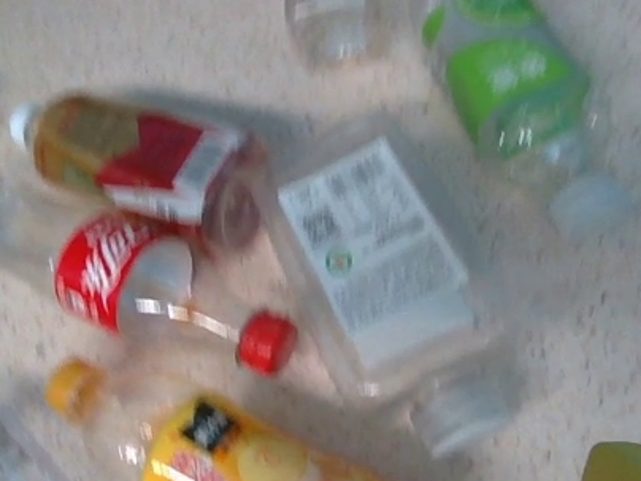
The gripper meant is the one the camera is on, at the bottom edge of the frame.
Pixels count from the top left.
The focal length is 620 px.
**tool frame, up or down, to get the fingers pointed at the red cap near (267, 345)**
Down.

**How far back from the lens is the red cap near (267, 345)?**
29.4 cm.

